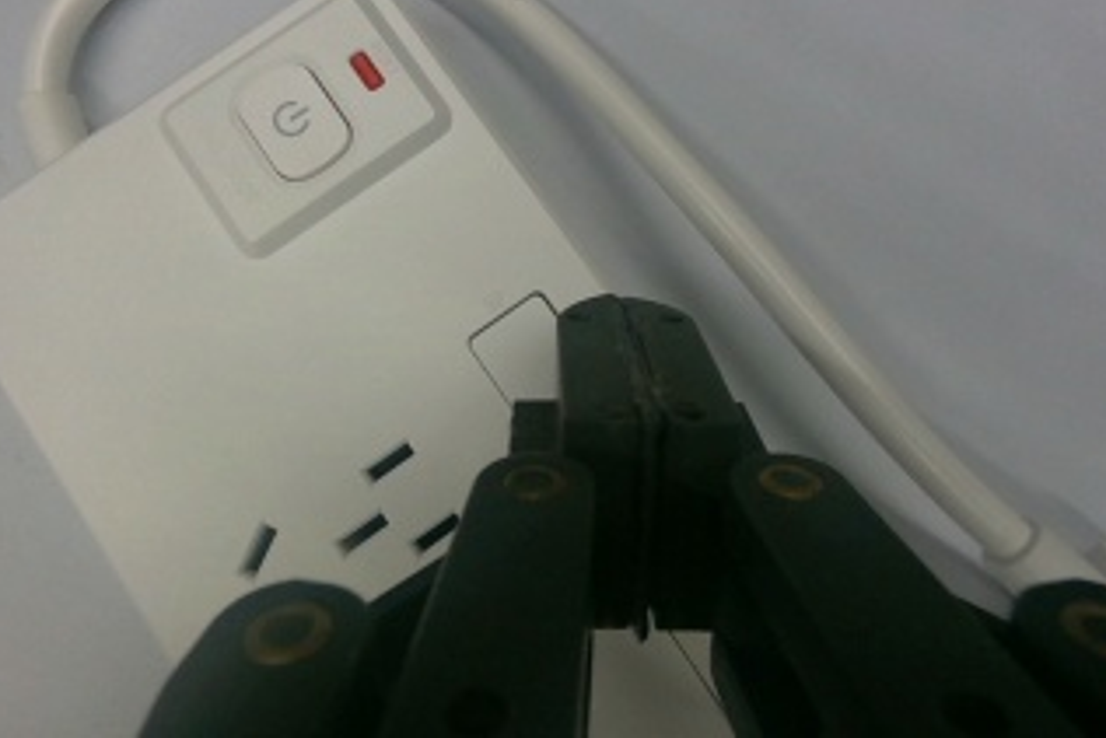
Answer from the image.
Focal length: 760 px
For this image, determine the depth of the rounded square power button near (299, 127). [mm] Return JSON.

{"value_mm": 117}

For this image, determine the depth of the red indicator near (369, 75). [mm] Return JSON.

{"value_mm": 118}

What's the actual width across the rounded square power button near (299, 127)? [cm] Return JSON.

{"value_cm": 1.3}

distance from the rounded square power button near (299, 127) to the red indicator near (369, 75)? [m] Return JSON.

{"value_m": 0.014}

